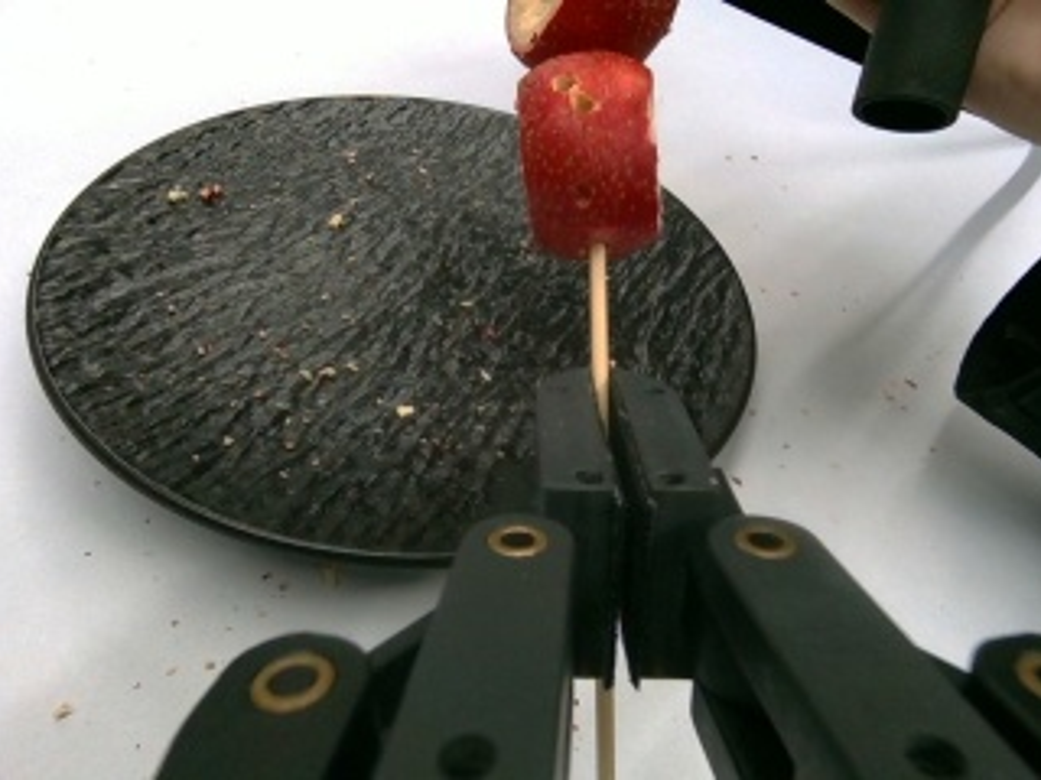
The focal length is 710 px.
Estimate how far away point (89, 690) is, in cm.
14.1
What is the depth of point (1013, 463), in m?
0.230
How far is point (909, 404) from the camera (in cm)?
24.1
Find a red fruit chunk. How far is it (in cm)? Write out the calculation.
Pixel: (587, 141)
Opposite edges: (582, 53), (594, 241)
Span in the image = √((594 - 582)² + (241 - 53)²) = 188 px
Real span ≈ 2.6 cm
Depth = focal length · real span / span in the image = 710 · 2.6 / 188 = 9.8 cm
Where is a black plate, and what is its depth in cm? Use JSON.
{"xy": [304, 333], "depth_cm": 20.5}
